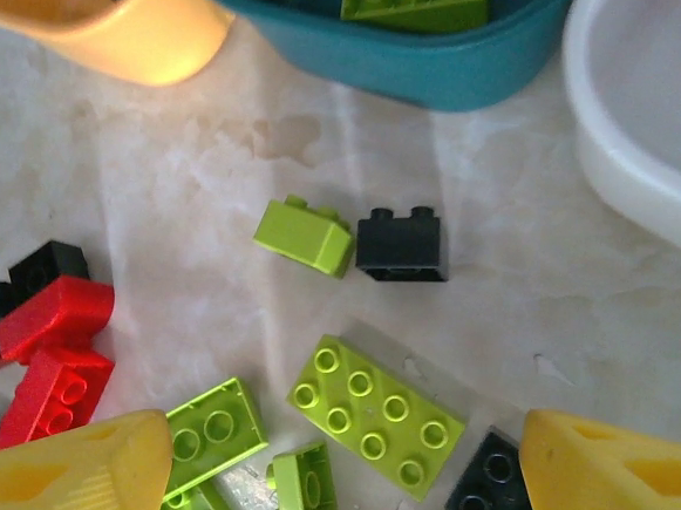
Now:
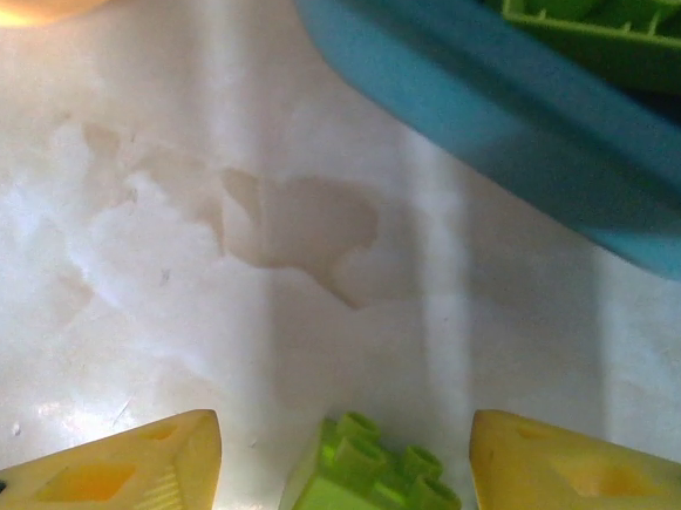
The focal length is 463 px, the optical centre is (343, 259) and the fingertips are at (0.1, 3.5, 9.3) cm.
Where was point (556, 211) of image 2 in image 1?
[394, 94]
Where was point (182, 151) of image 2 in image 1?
[236, 118]
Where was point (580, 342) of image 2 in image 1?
[425, 163]
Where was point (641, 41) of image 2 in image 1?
[400, 11]
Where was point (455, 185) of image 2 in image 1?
[356, 102]
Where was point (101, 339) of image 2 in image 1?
[203, 205]
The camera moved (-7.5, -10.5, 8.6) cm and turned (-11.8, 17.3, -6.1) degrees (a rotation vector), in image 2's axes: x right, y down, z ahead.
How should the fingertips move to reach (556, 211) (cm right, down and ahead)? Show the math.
In image 1: (394, 94)
Lens distortion: small
With the camera's turn undone = (394, 94) rotated by (11.8, -17.3, 6.1) degrees = (276, -26)
Shift in x = 276 - 556 = -280 px
Pixels from centre = 276 - 343 = -67 px
Depth = (focal length · move right - pixels from centre · move ahead) / shift = (463 · (-7.5) - (-67) · 8.6) / (-280) = (-3472.5 - (-576.2)) / (-280) = -2896.3 / (-280) = 10.3 cm
Right of the camera = (x - centre x) · depth / focal length = (556 - 343) · 10.3 / 463 = 4.7 cm
Down from the camera = (y - centre y) · depth / focal length = (211 - 259) · 10.3 / 463 = -1.1 cm
From the fingertips = (right, down, depth) - fingertips = (4.7, -1.1, 10.3) - (0.1, 3.5, 9.3) = (4.6, -4.6, 1.0) cm
Between the fingers? no
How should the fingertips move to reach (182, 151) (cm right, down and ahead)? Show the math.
In image 1: (236, 118)
Lens distortion: small
With the camera's turn undone = (236, 118) rotated by (11.8, -17.3, 6.1) degrees = (78, -45)
Shift in y = -45 - 151 = -196 px
Pixels from centre = -45 - 259 = -304 px
Depth = (focal length · move down - pixels from centre · move ahead) / shift = (463 · (-10.5) - (-304) · 8.6) / (-196) = (-4861.5 - (-2614.4)) / (-196) = -2247.1 / (-196) = 11.5 cm
Right of the camera = (x - centre x) · depth / focal length = (182 - 343) · 11.5 / 463 = -4.0 cm
Down from the camera = (y - centre y) · depth / focal length = (151 - 259) · 11.5 / 463 = -2.7 cm
From the fingertips = (right, down, depth) - fingertips = (-4.0, -2.7, 11.5) - (0.1, 3.5, 9.3) = (-4.1, -6.2, 2.2) cm
Between the fingers? no
